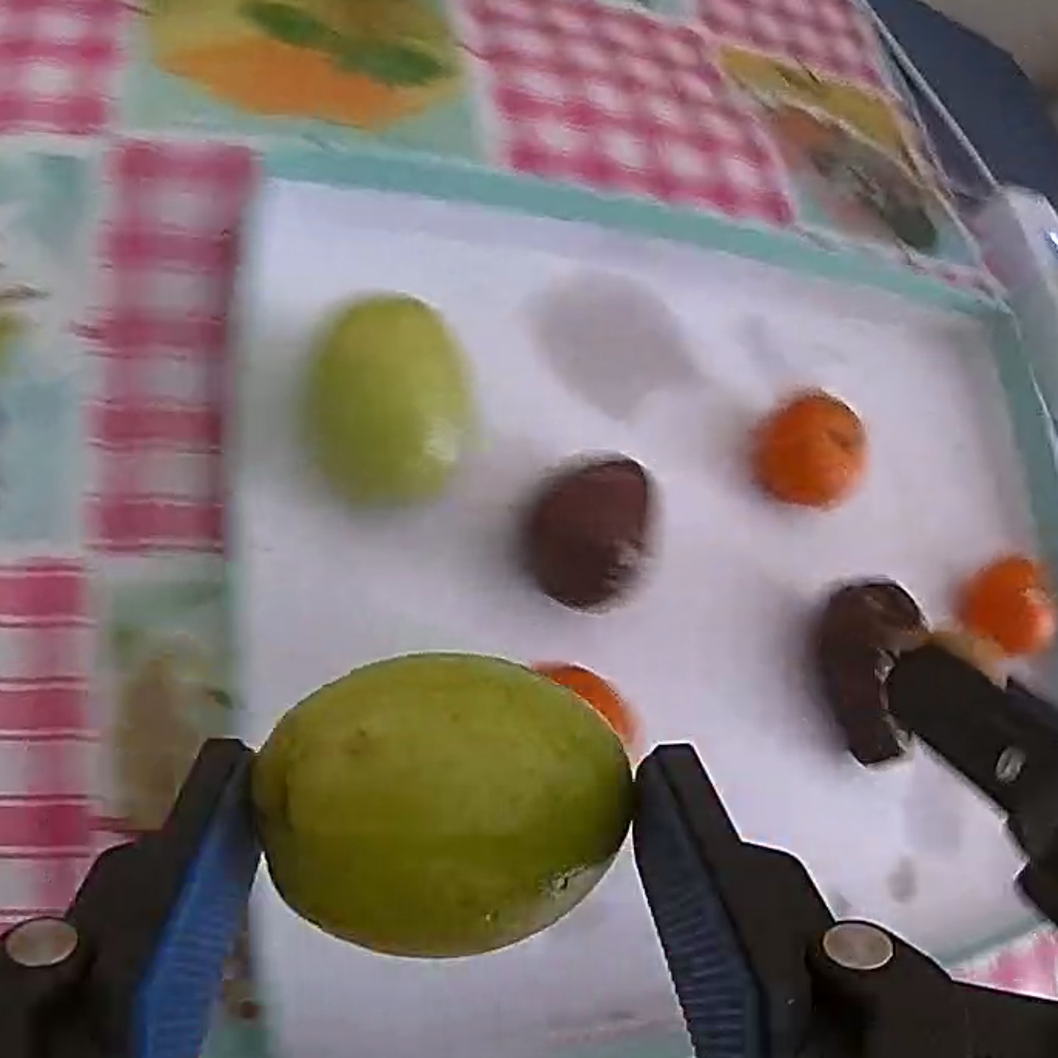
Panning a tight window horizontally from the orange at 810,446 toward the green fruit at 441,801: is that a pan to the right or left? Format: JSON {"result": "left"}
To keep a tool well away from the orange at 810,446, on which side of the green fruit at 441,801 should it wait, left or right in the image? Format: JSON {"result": "left"}
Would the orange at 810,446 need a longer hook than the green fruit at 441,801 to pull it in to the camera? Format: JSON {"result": "yes"}
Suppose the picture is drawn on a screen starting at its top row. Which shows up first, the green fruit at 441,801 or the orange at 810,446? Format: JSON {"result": "the orange"}
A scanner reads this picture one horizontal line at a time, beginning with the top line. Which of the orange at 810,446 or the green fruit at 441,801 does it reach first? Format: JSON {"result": "the orange"}
